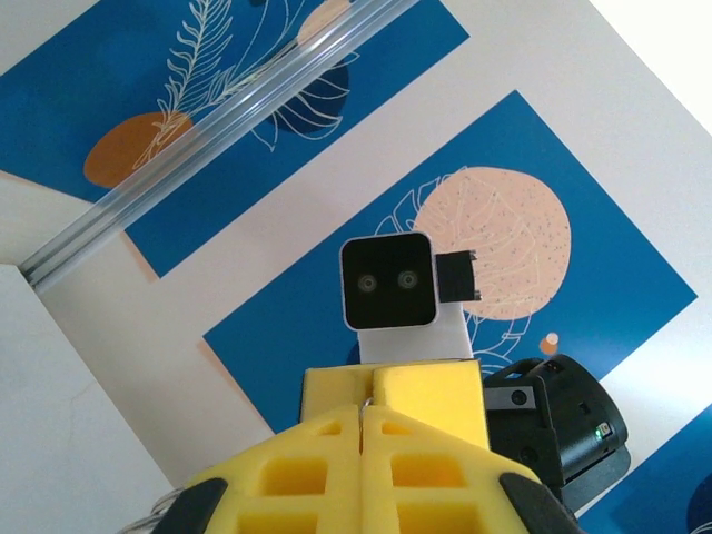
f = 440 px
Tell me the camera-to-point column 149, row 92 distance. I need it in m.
Around 0.536 metres.
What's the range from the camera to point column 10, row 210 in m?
Close to 0.540 metres.
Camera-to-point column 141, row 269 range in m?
That's 0.672 metres.
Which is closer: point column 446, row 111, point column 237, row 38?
It looks like point column 237, row 38 is nearer.
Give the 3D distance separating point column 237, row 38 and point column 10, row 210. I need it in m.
That's roughly 0.358 metres.
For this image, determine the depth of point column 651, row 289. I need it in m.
Roughly 0.650 metres.
